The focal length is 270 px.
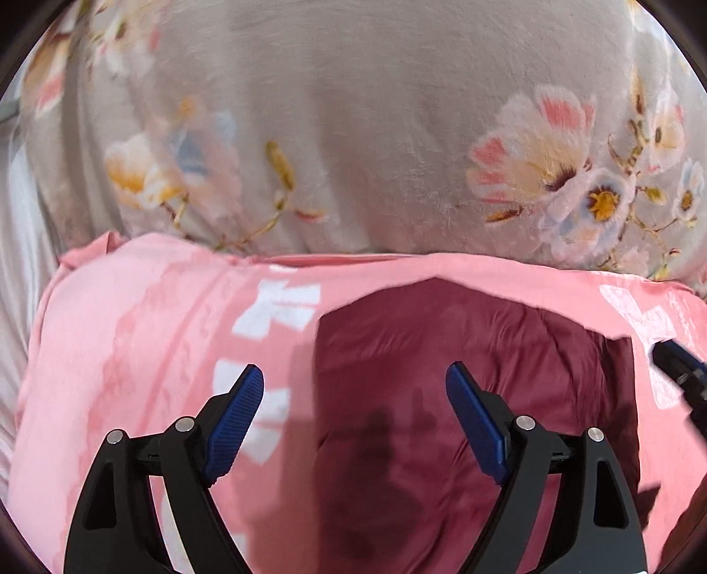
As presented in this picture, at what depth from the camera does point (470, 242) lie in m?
0.360

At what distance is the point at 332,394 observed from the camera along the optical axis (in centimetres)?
18.2

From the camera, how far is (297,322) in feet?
0.999

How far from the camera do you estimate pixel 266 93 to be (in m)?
0.216

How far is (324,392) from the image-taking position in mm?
185

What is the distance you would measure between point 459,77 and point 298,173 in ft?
0.691

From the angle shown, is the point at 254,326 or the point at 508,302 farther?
the point at 254,326

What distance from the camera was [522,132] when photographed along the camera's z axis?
0.710 feet

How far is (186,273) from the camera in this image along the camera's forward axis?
0.327 metres

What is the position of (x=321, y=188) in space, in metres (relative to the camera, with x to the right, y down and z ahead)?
(-0.041, -0.131, 0.311)

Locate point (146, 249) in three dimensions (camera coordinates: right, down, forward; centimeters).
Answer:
(-31.9, -7.3, 32.8)

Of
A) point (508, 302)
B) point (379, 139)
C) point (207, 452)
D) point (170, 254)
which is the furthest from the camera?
point (170, 254)

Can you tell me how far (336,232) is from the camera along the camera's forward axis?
365mm

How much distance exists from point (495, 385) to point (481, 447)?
0.342ft

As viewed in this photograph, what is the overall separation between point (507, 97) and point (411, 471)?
329 mm

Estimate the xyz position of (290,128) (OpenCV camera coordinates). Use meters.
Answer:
(-0.069, -0.181, 0.250)

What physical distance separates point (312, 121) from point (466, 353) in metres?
0.264

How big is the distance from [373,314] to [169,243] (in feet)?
1.150

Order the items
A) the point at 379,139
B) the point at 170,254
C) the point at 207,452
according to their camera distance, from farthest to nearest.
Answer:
the point at 170,254
the point at 379,139
the point at 207,452

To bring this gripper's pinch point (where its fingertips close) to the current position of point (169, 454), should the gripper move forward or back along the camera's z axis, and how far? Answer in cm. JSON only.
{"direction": "back", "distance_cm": 7.7}

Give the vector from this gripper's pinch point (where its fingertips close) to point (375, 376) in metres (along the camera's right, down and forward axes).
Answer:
(0.014, 0.019, 0.049)

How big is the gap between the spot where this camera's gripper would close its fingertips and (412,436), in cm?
6.0

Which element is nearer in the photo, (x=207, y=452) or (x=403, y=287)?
(x=207, y=452)

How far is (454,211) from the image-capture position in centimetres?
31.7

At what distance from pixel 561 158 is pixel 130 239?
0.664m

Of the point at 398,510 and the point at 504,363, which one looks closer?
the point at 398,510

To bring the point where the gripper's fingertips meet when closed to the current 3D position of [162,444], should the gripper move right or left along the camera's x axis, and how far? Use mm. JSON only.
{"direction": "left", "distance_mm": 55}
